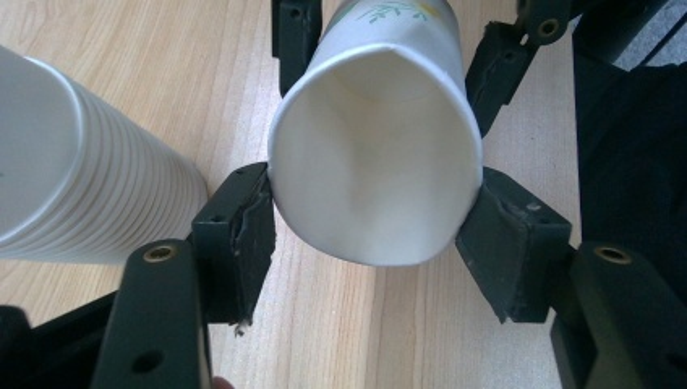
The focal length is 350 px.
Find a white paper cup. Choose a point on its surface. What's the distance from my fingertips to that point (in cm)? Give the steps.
Where the fingertips would meet: at (374, 200), depth ≈ 11.2 cm
White paper cup: at (375, 170), depth ≈ 12.3 cm
Forward = object depth - fingertip depth = 12.3 - 11.2 = 1.1 cm
Right of the fingertips ≈ 0.1 cm
Down from the fingertips ≈ -1.0 cm
Distance = sqrt(forward^2 + right^2 + down^2) = sqrt(1.1^2 + 0.1^2 + (-1.0)^2) = 1.5 cm
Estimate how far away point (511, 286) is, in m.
0.081
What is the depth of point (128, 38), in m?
0.247
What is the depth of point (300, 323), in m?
0.194
